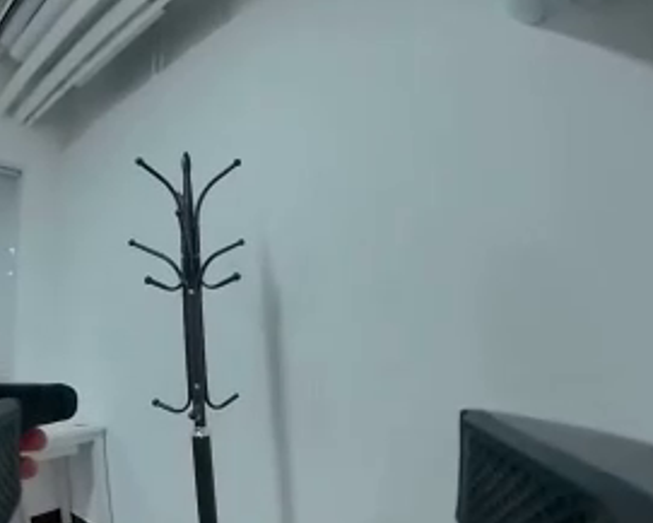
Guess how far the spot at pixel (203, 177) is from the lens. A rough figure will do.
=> Roughly 1.5 metres from the viewpoint.
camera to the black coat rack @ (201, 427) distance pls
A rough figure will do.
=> About 0.9 metres.
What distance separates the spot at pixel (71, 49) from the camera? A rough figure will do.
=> Depth: 1.5 metres.
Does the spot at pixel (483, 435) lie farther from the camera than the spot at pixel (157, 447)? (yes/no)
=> no
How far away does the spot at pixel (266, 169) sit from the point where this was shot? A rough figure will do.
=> It's roughly 1.3 metres from the lens.
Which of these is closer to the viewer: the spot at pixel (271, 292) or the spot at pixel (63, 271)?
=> The spot at pixel (271, 292) is the nearer one.
